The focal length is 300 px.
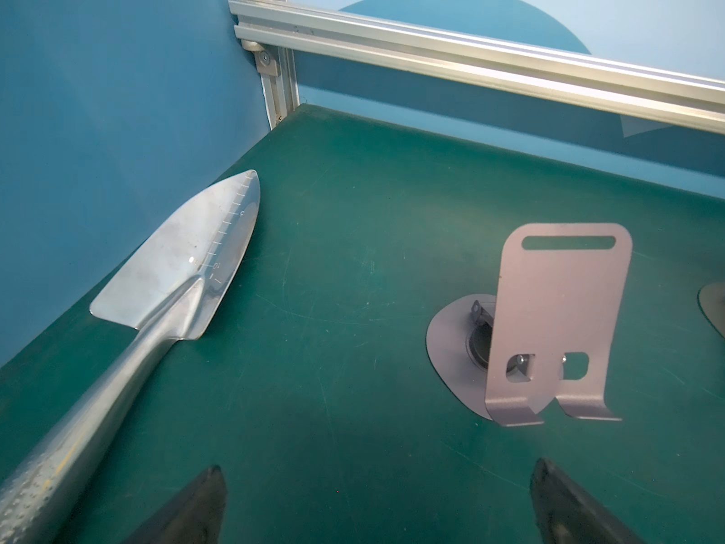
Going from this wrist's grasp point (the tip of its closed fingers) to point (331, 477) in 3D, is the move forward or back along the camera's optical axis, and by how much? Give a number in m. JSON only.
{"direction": "forward", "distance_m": 0.054}

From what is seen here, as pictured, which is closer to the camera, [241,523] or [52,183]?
[241,523]

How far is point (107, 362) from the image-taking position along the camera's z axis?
179mm

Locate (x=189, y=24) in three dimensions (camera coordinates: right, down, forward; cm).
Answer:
(-15.5, -20.6, 30.3)

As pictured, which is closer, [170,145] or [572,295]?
[572,295]

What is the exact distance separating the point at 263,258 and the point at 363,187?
0.390 feet

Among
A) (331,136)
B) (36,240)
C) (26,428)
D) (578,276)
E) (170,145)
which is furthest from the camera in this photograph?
(331,136)

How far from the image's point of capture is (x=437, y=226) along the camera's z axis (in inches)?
10.49

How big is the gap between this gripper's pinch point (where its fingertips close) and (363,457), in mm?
66

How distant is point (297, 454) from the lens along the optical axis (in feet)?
0.488

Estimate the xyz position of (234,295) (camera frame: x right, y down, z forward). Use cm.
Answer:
(-8.8, 1.6, 21.2)

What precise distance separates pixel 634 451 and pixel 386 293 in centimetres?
16.5

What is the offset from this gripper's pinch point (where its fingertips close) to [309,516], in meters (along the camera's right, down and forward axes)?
(-0.027, 0.045, 0.044)

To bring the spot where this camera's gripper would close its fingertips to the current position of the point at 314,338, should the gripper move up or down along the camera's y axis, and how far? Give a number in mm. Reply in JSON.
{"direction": "up", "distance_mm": 19}

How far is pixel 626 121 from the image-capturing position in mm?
311

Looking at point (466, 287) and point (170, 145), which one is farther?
point (170, 145)

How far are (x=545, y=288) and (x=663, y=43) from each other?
1.027 feet

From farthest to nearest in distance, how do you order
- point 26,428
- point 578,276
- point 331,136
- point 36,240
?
point 331,136 → point 36,240 → point 26,428 → point 578,276

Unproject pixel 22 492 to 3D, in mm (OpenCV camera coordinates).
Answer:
(-136, 82, 120)

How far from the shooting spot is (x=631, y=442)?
0.155 m

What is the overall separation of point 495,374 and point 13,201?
30.1 cm

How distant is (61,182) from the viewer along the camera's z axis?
0.750 ft

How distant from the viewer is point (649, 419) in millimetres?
163

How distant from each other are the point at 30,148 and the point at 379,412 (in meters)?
0.268

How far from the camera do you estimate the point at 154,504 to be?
0.135m

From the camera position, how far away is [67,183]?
23.1cm

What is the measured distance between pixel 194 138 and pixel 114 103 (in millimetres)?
74
